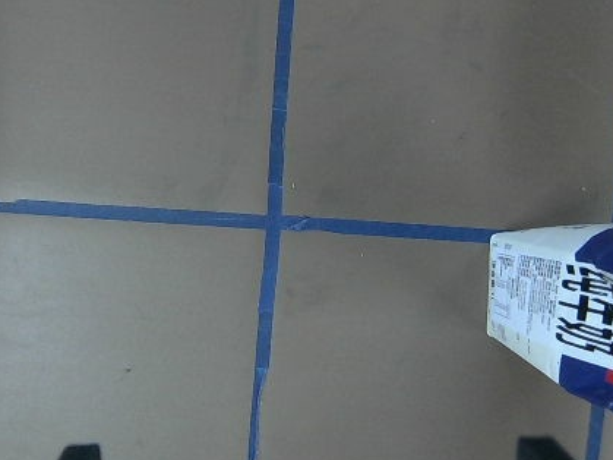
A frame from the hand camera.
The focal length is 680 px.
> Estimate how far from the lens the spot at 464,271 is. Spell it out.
Forty-eight centimetres
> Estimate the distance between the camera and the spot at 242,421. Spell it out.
Forty-eight centimetres
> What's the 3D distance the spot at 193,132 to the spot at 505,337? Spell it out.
Twenty-four centimetres
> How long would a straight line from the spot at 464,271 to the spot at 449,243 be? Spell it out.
Two centimetres
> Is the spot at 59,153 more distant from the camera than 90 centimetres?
No
